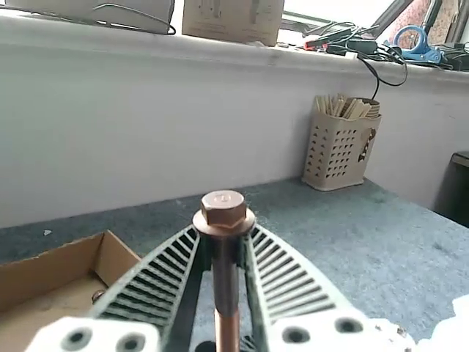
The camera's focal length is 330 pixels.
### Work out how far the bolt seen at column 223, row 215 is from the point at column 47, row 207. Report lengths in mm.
I get 440 mm.

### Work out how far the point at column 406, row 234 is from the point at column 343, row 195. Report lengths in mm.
I get 148 mm.

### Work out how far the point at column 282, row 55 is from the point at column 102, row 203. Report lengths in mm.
I get 382 mm.

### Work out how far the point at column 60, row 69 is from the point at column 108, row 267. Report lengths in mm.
I get 251 mm.

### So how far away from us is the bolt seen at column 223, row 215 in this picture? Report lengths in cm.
Roughly 11.7 cm.

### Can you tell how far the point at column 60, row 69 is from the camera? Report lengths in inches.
Roughly 16.4 in.

